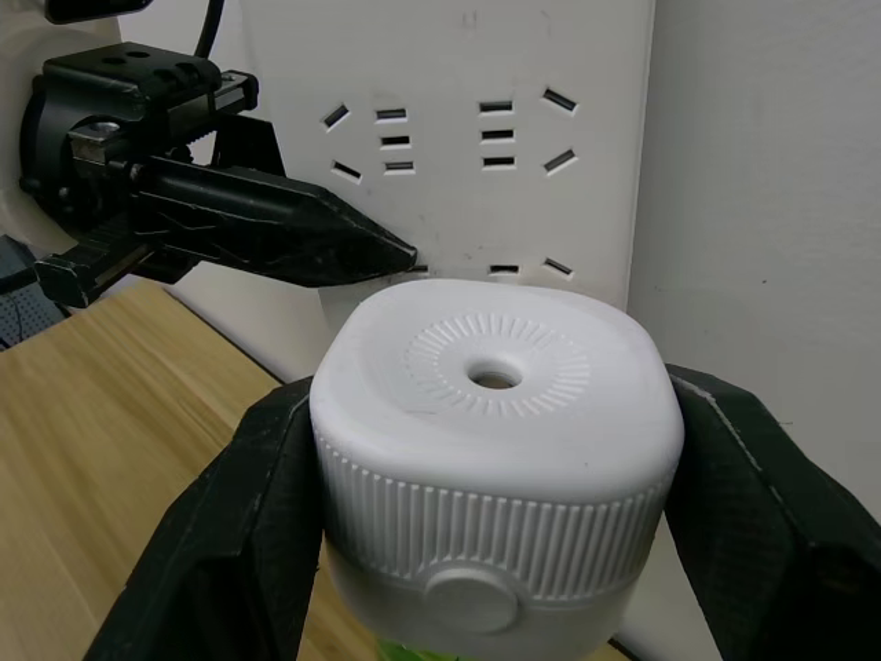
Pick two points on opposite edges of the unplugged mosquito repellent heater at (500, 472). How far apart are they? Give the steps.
Real size ≈ 4.8 cm
Edges: (319, 452), (667, 492)
Apparent size = √((667 - 319)² + (492 - 452)²) = 350 px
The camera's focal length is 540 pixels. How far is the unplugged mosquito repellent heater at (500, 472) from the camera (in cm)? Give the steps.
Depth = focal length × real size / apparent size = 540 × 4.8 / 350 = 7.4 cm
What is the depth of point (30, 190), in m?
0.13
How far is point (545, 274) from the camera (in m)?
0.14
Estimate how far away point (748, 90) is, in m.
0.13
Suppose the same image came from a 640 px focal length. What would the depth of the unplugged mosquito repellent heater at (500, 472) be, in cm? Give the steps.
Depth = focal length × real size / apparent size = 640 × 4.8 / 350 = 8.8 cm
